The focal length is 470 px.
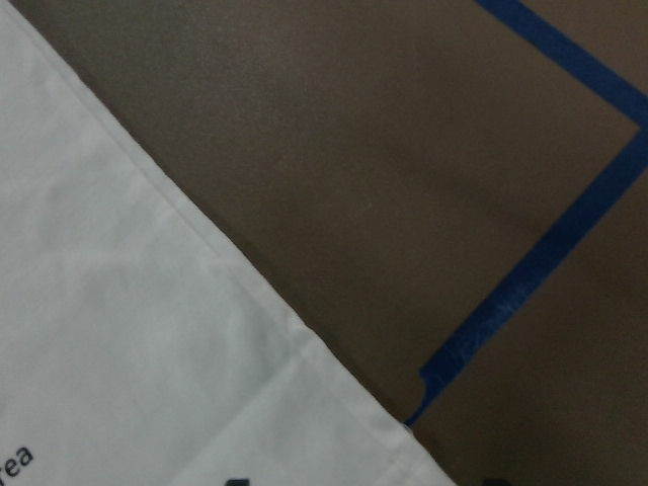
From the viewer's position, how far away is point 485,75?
0.556 ft

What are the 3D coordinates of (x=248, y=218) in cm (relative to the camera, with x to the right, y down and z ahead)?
(-2.8, -0.9, 17.4)

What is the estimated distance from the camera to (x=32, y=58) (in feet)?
0.64

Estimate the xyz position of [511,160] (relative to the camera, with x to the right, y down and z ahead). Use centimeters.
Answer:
(6.5, -2.8, 16.4)

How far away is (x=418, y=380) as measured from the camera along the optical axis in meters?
0.16

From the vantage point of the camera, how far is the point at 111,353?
17.1 centimetres

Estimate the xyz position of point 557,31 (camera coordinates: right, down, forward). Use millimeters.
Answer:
(84, -76, 168)

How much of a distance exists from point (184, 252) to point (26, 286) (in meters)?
0.06

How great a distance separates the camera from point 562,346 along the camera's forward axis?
154mm

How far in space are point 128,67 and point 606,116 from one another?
7.15 inches

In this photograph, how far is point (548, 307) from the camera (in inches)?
6.16

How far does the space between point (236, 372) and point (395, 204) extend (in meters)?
0.08

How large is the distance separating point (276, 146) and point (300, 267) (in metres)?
0.05

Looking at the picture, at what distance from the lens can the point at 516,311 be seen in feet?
0.52

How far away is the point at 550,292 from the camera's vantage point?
15.7 cm

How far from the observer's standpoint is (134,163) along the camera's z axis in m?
0.18

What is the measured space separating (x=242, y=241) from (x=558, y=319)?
0.11 m

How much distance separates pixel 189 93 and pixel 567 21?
143 mm

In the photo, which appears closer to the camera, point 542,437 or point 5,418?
point 542,437
